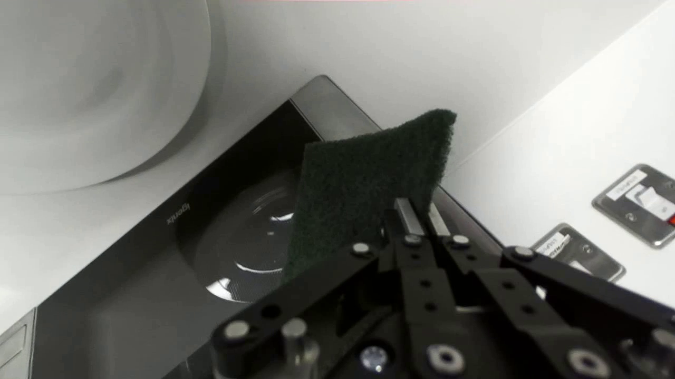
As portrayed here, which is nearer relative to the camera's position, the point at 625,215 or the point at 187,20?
the point at 187,20

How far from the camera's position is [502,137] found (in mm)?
537

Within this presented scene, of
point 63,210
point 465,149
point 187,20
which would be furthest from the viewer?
point 465,149

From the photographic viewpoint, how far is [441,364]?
2.67 inches

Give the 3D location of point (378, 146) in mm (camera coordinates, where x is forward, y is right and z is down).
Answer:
(179, 23, -21)

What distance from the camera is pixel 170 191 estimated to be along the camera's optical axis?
1.153 ft

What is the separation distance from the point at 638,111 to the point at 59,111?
63.5 centimetres

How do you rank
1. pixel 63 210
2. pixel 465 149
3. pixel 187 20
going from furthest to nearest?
pixel 465 149
pixel 63 210
pixel 187 20

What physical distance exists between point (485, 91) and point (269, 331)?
1.557 ft

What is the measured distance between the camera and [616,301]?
3.76 inches

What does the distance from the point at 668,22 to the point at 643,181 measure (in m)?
0.252

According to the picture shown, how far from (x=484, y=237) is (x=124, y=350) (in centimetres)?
27.9

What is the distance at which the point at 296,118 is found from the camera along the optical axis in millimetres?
322

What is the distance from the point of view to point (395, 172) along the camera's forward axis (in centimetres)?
17.2

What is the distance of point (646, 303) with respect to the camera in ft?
0.311

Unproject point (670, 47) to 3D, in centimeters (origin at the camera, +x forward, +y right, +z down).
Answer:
(48.9, 45.7, -19.2)

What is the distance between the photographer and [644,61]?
49.5 centimetres

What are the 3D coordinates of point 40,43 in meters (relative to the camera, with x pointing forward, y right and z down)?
(0.237, -0.191, -0.096)

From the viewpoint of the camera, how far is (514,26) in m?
0.426

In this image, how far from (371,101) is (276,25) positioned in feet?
0.455

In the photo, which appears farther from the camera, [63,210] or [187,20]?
[63,210]

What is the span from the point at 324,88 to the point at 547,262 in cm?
24.5

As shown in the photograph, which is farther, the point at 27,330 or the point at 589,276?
the point at 27,330
